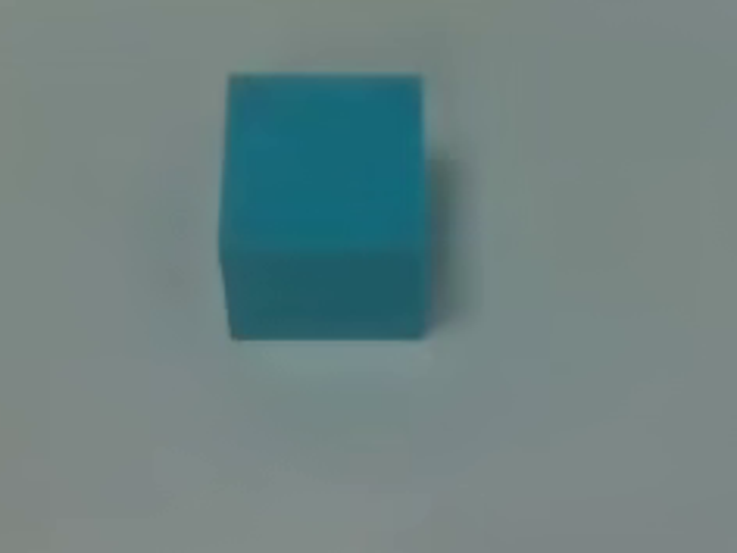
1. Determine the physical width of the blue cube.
About 1.6 inches
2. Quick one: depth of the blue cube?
About 14.8 inches
